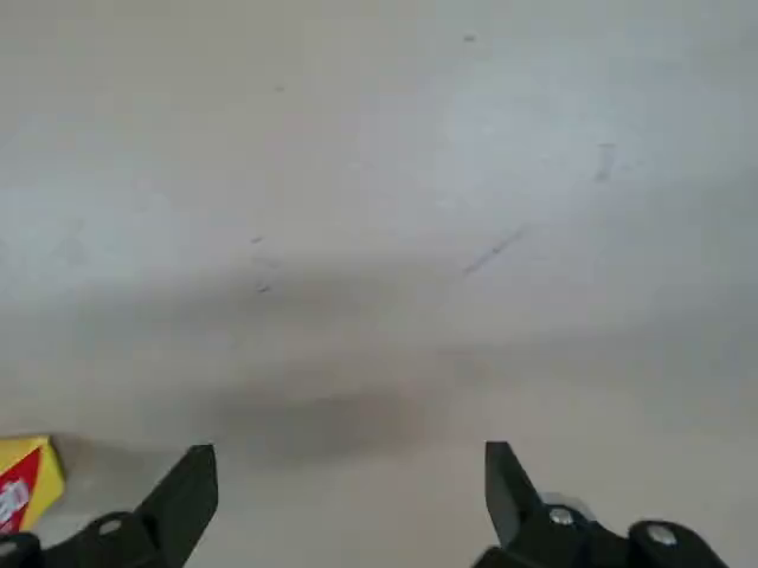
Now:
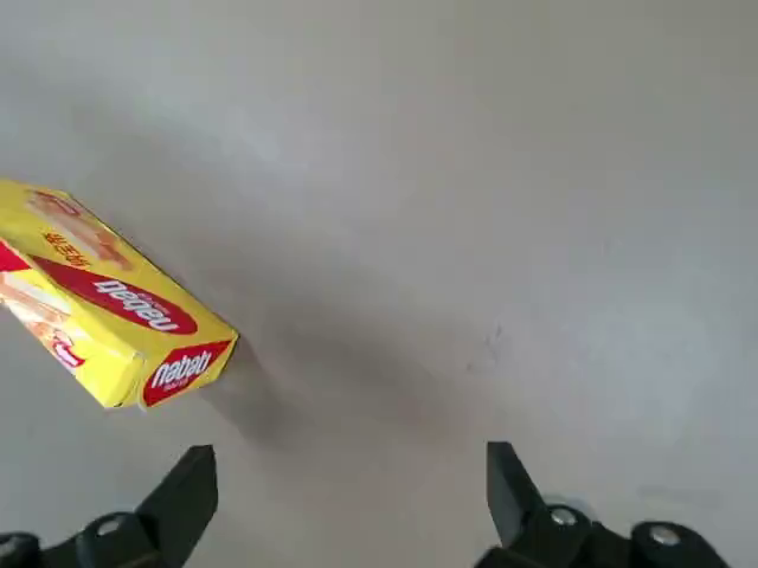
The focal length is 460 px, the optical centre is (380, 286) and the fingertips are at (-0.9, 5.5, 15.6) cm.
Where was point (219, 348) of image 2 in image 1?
[30, 465]
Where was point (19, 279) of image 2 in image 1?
out of view
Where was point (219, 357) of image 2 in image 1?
[41, 472]
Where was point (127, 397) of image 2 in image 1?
out of view
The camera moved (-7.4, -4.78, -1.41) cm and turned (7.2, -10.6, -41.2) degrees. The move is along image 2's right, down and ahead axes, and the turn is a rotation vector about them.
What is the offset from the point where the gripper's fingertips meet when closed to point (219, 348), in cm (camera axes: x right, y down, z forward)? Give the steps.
In image 1: (30, 465)
Lens distortion: small
Without the rotation = (30, 465) rotated by (-7.2, 10.6, 41.2) degrees = (94, 278)
Parallax in x = 94 - 219 = -125 px
Pixels from centre = 94 - 380 = -286 px
Depth = (focal length * move right - pixels from centre * move ahead) / parallax = (460 * (-7.4) - (-286) * (-1.41)) / (-125) = (-3404 - 403.26) / (-125) = -3807.26 / (-125) = 30.5 cm
Right of the camera = (x - centre x) * depth / focal length = (219 - 380) * 30.5 / 460 = -10.7 cm
Down from the camera = (y - centre y) * depth / focal length = (348 - 286) * 30.5 / 460 = 4.1 cm
Offset = (right, down, depth) - fingertips = (-10.7, 4.1, 30.5) - (-0.9, 5.5, 15.6) = (-9.8, -1.4, 14.9) cm
Would the fingertips close on that exact spot? no
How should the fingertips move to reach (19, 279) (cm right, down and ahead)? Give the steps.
In image 1: out of view, so can't triangulate
Estimated depth ≈ 25.3 cm
Right of the camera ≈ -20.1 cm
Down from the camera ≈ -0.4 cm
Offset = (right, down, depth) - fingertips = (-20.1, -0.4, 25.3) - (-0.9, 5.5, 15.6) = (-19.2, -5.9, 9.7) cm
Would the fingertips close on that exact spot? no
